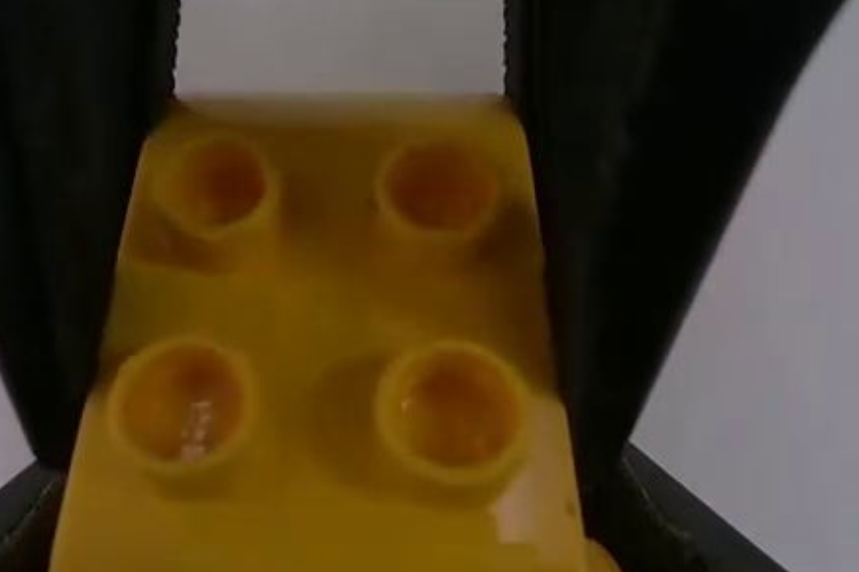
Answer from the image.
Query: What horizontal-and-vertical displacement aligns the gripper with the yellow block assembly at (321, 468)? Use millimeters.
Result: Left: 1 mm; up: 29 mm.
